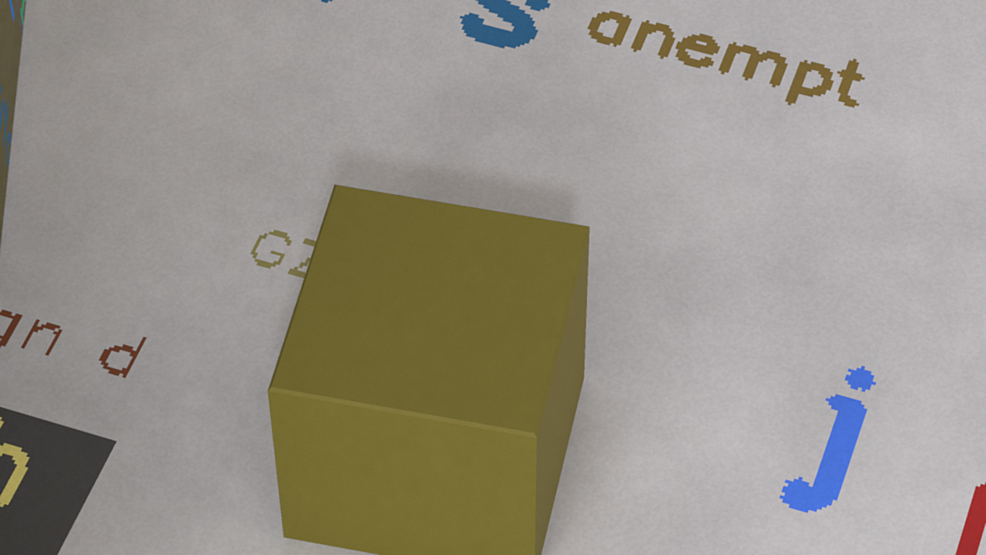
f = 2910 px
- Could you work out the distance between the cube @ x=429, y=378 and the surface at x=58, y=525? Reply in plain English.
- The cube @ x=429, y=378 and the surface at x=58, y=525 sit about 78 millimeters from each other.
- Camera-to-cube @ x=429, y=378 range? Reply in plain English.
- The depth of the cube @ x=429, y=378 is 466 millimeters.
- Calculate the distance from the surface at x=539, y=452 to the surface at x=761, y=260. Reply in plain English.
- The actual distance between the surface at x=539, y=452 and the surface at x=761, y=260 is close to 87 millimeters.
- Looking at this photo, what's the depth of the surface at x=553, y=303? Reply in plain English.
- Looking through the camera, the surface at x=553, y=303 is about 475 millimeters away.
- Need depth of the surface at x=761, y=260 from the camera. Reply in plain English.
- In this image, the depth of the surface at x=761, y=260 is roughly 537 millimeters.
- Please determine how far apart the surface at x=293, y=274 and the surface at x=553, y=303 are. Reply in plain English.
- Measured in 3D, the distance from the surface at x=293, y=274 to the surface at x=553, y=303 is 76 millimeters.
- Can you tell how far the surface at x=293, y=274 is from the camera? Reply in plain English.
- Seen from the camera, the surface at x=293, y=274 lies at a depth of 535 millimeters.
